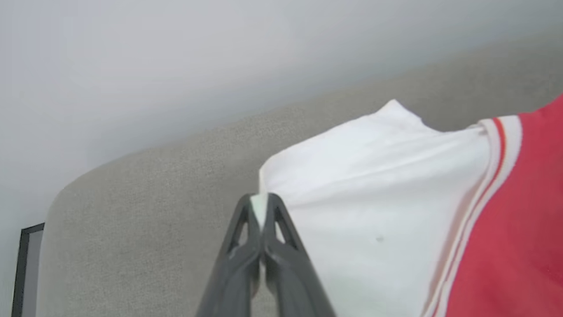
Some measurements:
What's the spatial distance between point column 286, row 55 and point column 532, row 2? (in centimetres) Point column 286, row 55 and point column 532, row 2 are 39.7 centimetres apart.
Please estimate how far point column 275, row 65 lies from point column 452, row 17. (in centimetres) Measured point to point, point column 275, row 65 and point column 452, row 17 are 29.0 centimetres apart.
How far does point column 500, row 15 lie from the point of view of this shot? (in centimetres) The estimated depth of point column 500, row 15 from the camera is 51.5 centimetres.
